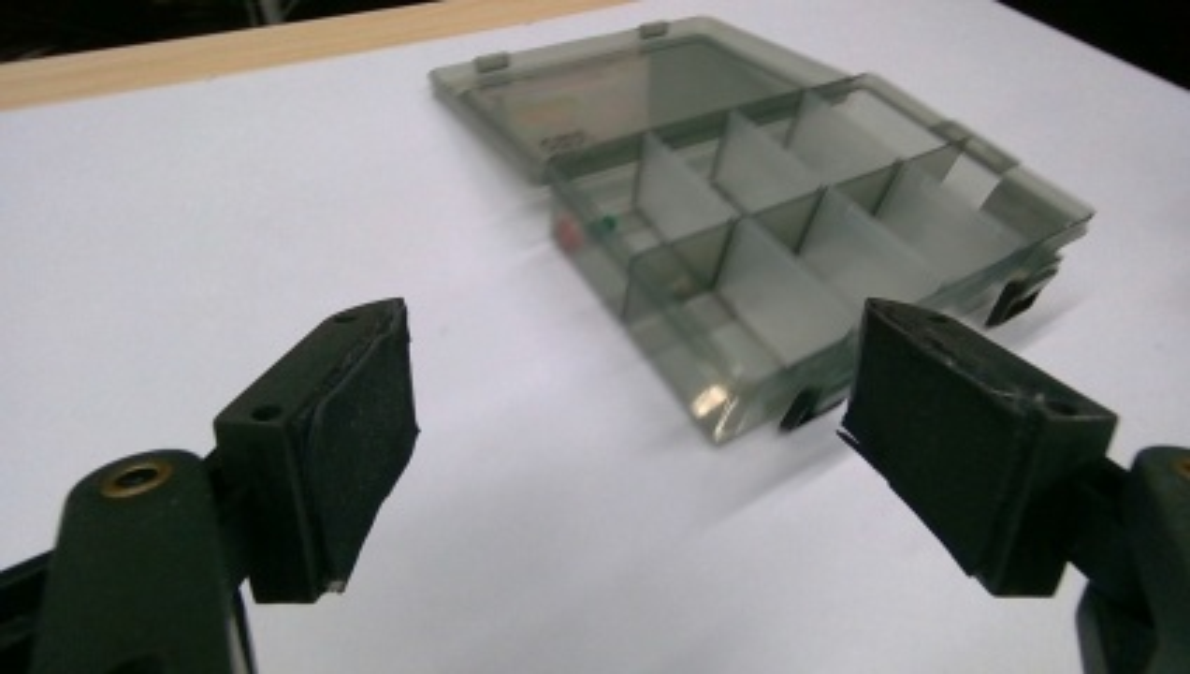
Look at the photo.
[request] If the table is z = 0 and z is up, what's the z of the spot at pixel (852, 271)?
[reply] 1.9cm
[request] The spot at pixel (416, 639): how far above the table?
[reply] 0.0cm
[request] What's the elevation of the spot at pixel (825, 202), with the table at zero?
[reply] 3.6cm
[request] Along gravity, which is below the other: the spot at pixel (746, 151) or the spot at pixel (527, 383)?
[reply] the spot at pixel (527, 383)
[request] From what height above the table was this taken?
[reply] 18.6cm
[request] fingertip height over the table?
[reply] 10.0cm
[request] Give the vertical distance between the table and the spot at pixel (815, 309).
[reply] 3.5cm
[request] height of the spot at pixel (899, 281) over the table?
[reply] 3.0cm
